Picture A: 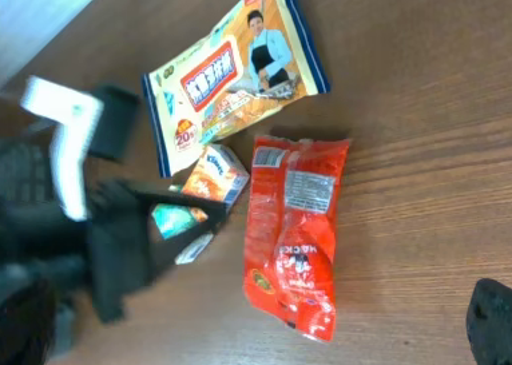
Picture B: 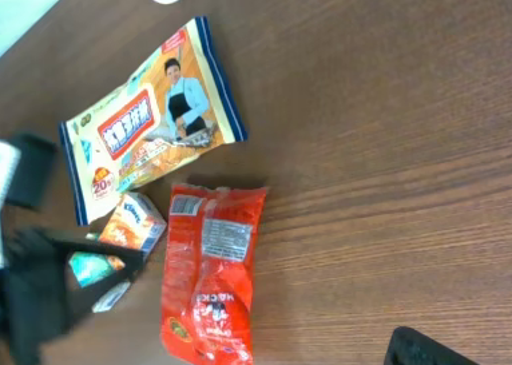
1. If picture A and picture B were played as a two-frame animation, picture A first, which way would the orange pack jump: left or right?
Left.
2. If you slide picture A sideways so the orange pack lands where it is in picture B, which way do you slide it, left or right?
Left.
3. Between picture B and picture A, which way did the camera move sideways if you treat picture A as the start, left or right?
Right.
